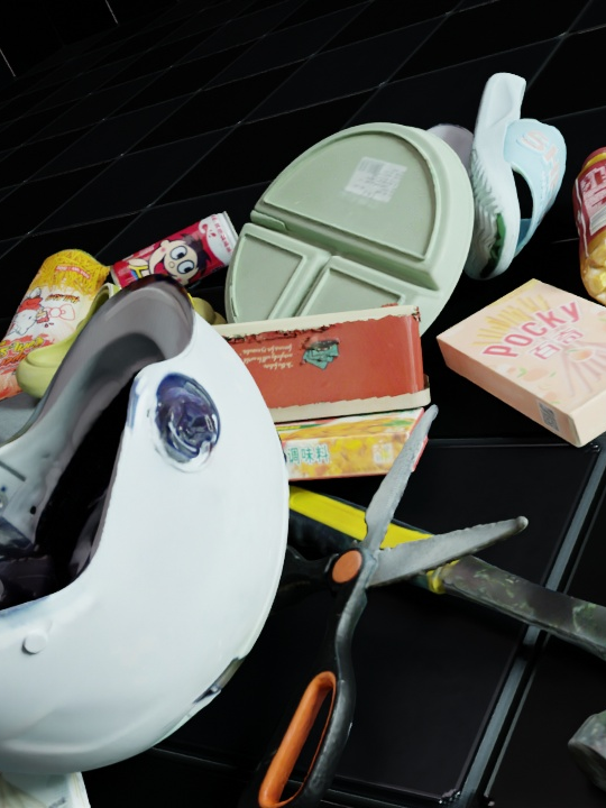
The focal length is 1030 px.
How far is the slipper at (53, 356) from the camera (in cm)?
88.5
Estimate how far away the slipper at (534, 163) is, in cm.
82.6
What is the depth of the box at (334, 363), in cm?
68.6
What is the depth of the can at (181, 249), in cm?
106.1
